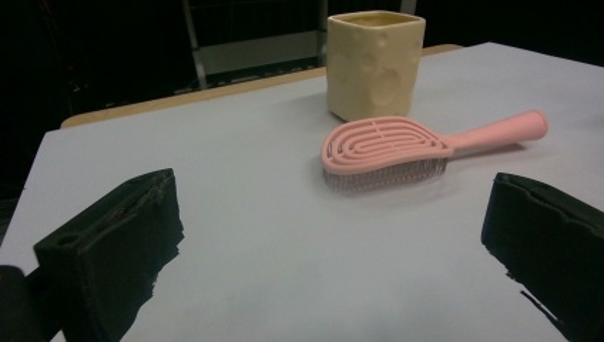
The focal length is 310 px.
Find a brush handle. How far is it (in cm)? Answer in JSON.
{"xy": [523, 127], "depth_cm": 29.2}
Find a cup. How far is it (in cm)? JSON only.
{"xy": [373, 37], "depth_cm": 29.2}
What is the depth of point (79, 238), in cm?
5.8
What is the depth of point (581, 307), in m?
0.063
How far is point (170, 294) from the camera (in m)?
0.193
